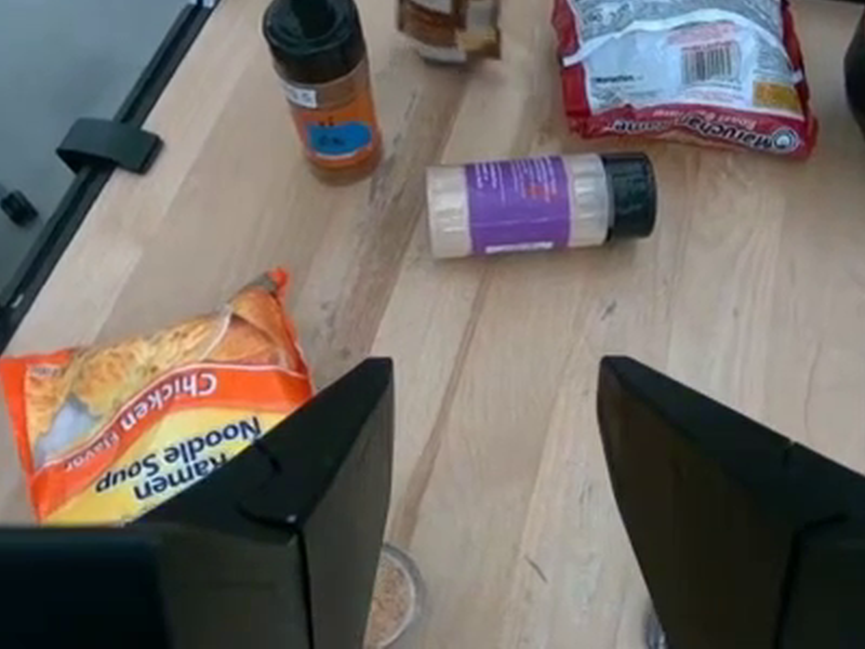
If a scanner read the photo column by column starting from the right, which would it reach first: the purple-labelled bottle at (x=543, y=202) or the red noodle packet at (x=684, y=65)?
the red noodle packet

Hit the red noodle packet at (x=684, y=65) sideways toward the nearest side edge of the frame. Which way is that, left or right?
right

